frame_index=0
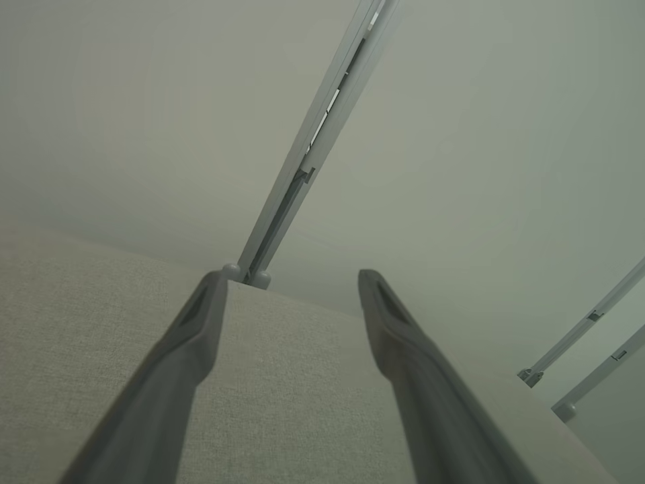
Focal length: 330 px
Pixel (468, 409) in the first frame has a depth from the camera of six centimetres.
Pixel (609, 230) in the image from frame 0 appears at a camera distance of ninety-one centimetres.
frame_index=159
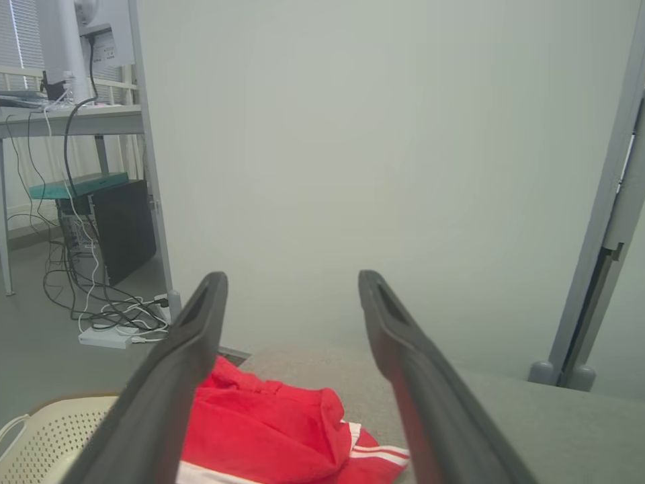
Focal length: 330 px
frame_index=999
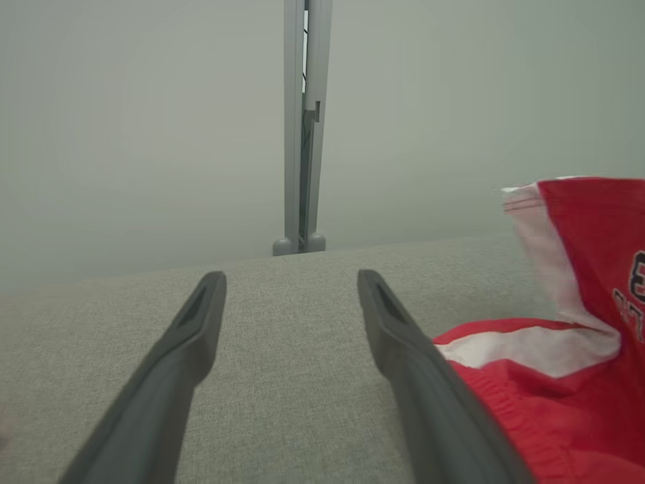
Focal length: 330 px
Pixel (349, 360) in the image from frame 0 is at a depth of forty centimetres.
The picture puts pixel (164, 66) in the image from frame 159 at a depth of seventy-six centimetres.
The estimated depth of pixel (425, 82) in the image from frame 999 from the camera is sixty-two centimetres.
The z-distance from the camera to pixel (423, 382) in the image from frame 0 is seven centimetres.
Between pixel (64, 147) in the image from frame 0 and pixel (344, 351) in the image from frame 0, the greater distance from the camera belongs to pixel (64, 147) in the image from frame 0.
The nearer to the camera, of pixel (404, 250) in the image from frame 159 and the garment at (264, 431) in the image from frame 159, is the garment at (264, 431) in the image from frame 159.
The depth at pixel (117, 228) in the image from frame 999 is fifty-nine centimetres.
